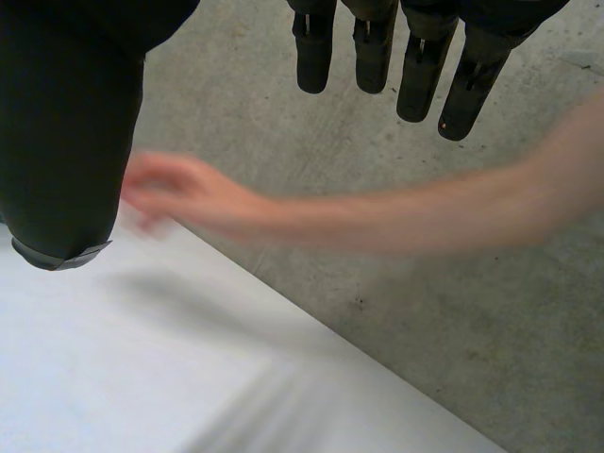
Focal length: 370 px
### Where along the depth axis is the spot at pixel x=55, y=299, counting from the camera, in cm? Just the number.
41.1

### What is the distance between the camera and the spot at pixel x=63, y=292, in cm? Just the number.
42.8

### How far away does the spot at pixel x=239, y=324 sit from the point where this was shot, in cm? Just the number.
55.2

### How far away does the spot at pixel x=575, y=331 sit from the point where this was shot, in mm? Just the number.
556

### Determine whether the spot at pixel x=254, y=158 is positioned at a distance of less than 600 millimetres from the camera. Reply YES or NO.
NO

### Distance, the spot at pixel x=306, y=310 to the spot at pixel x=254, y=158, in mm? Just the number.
314

